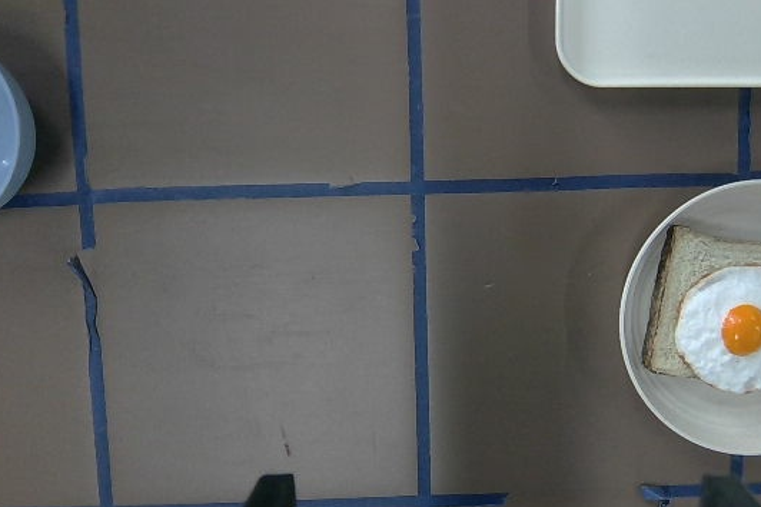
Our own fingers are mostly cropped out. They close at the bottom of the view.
Where's the fried egg relative to the claw, left or right?
right

How far into the scene is the fried egg, counting from the camera? In metres, please. No need to be exact.
0.47

lateral/vertical alignment correction for the bread
In metres, please. No need to be exact.
0.16 right, 0.02 up

By how much should the gripper move forward to bring its tips level with the bread? In metres, please. No need to be exact.
0.32

